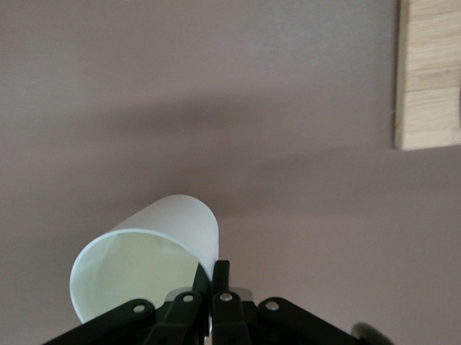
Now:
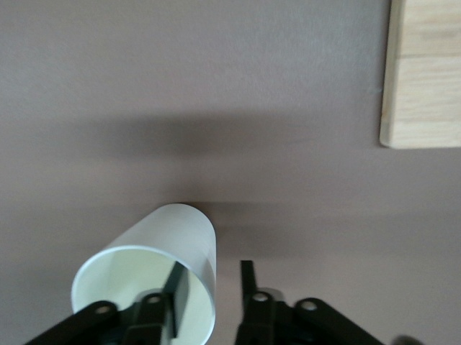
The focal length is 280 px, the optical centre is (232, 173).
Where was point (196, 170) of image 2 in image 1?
[268, 176]
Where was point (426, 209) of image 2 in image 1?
[429, 188]
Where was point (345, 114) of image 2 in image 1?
[370, 130]
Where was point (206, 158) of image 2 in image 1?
[275, 167]
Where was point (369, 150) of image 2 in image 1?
[388, 152]
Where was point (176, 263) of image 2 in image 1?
on the gripper
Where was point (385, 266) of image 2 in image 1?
[403, 230]
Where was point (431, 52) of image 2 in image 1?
[427, 87]
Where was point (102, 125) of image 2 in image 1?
[201, 151]
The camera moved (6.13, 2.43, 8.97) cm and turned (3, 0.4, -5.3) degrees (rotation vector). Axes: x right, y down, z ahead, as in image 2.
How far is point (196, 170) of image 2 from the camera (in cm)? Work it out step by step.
In image 1: (268, 176)
Lens distortion: small
With the camera's turn undone = (268, 176) rotated by (-3, -0.4, 5.3) degrees = (265, 194)
Disparity in x = 265 − 196 = 69 px
Pixels from centre = 265 − 232 = 33 px
Depth = (focal length × move right − pixels from centre × move ahead) ÷ disparity = (280 × 6.13 − 33 × 8.97) ÷ 69 = (1716.4 − 296.01) ÷ 69 = 1420.39 ÷ 69 = 20.6 cm
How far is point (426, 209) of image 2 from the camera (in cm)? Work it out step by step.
In image 1: (429, 188)
Lens distortion: small
With the camera's turn undone = (429, 188) rotated by (-3, -0.4, 5.3) degrees = (424, 221)
Disparity in y = 221 − 209 = 12 px
Pixels from centre = 221 − 173 = 48 px
Depth = (focal length × move down − pixels from centre × move ahead) ÷ disparity = (280 × 2.43 − 48 × 8.97) ÷ 12 = (680.4 − 430.56) ÷ 12 = 249.84 ÷ 12 = 20.8 cm
